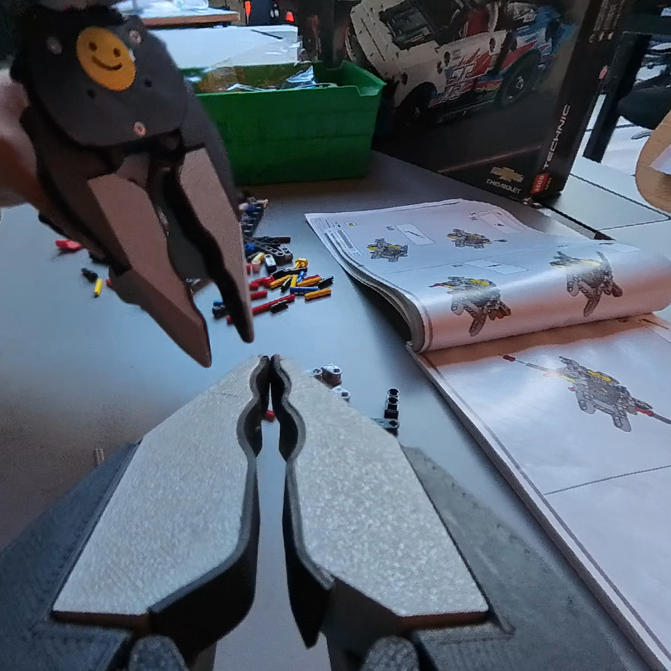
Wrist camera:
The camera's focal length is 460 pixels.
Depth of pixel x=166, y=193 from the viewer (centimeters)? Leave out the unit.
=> 24.4
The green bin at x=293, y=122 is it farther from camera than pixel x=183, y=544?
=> yep
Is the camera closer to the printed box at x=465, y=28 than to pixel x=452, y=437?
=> nope
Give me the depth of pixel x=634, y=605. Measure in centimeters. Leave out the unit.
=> 19.1
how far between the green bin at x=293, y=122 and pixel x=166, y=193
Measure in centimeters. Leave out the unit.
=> 37.9
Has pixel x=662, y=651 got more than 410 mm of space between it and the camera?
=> nope
